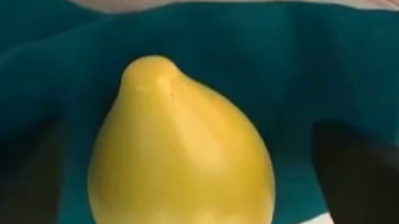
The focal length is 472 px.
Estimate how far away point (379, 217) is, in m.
0.085
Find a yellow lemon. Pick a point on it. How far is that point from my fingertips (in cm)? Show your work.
Where the fingertips would meet: at (190, 139), depth: about 10.9 cm
Yellow lemon: at (182, 172), depth: about 10.3 cm
Forward = object depth - fingertip depth = 10.3 - 10.9 = -0.6 cm
Right of the fingertips: about -0.2 cm
Down from the fingertips: about 0.6 cm
Distance = sqrt(forward^2 + right^2 + down^2) = sqrt((-0.6)^2 + (-0.2)^2 + 0.6^2) = 0.9 cm
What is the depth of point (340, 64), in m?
0.124
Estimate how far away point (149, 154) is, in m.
0.104
